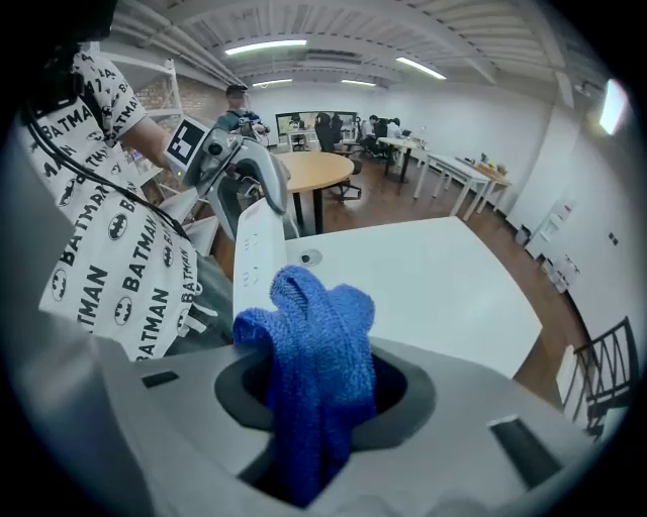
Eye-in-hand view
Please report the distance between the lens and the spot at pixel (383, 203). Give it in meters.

2.141 m.

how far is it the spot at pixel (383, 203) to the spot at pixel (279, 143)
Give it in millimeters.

4437 mm.

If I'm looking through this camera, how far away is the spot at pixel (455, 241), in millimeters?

471 mm.

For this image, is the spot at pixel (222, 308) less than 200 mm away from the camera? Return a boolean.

False

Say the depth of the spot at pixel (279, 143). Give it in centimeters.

433.5 cm.

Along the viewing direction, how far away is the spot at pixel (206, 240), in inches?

53.8 in.

